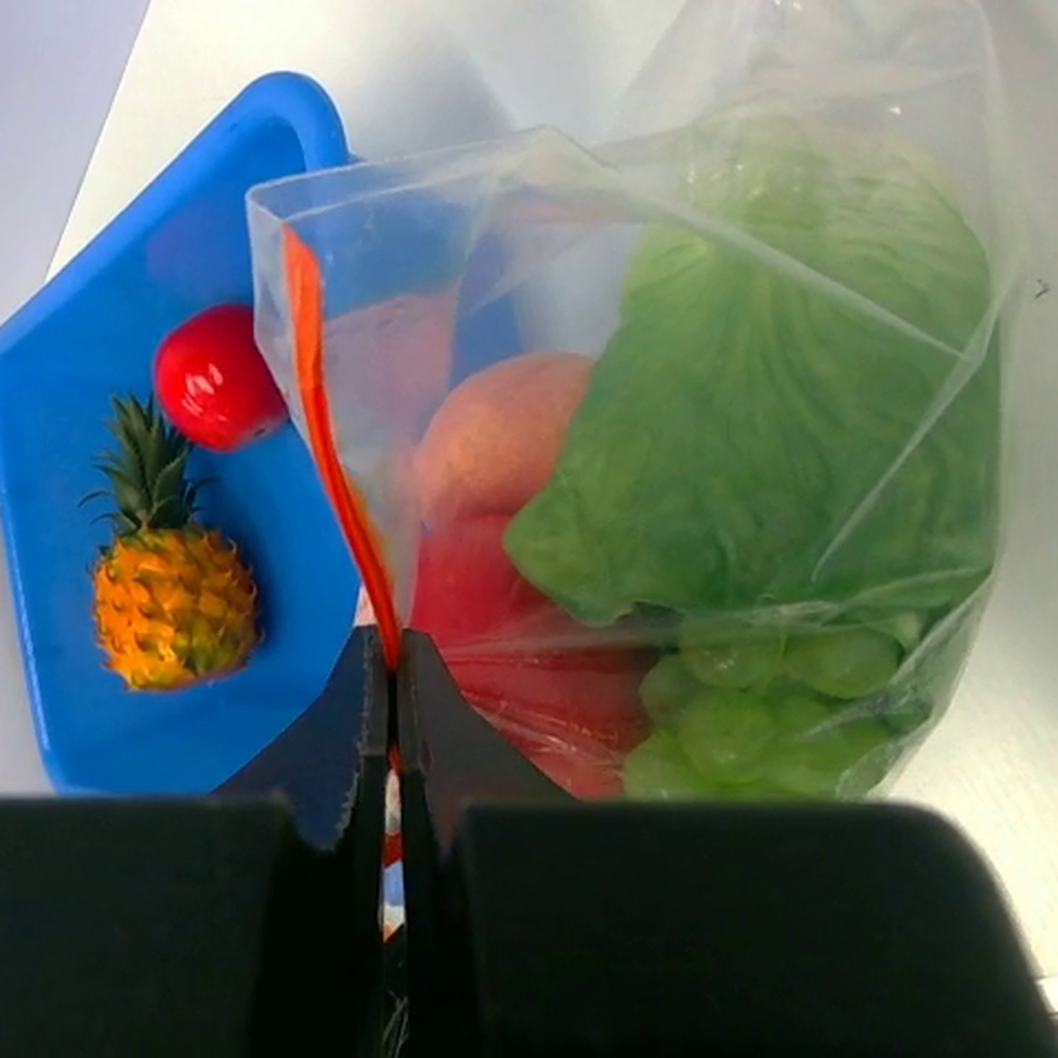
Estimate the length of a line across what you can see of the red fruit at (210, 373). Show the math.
Real size ≈ 7.4 cm
Edges: (191, 318), (237, 447)
Size in pixels = √((237 - 191)² + (447 - 318)²) = 137 px
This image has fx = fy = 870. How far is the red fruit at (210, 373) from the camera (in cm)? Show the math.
Distance from the camera = focal length · real size / size in pixels = 870 · 7.4 / 137 = 47.0 cm
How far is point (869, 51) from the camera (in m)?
0.28
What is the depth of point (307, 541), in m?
0.53
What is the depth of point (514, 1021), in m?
0.03
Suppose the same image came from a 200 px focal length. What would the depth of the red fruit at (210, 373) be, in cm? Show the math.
Distance from the camera = focal length · real size / size in pixels = 200 · 7.4 / 137 = 10.8 cm
